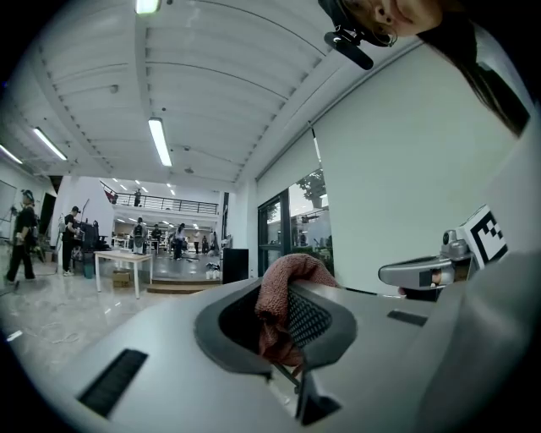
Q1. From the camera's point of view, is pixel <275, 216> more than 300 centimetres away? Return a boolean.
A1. false

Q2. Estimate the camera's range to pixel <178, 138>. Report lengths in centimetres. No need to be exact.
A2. 185 centimetres

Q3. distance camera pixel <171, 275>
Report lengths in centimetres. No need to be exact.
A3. 273 centimetres

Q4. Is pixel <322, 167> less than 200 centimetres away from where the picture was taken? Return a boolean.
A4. true

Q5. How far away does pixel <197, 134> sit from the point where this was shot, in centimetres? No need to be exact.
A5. 187 centimetres

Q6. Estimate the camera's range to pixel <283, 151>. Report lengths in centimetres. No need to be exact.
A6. 198 centimetres

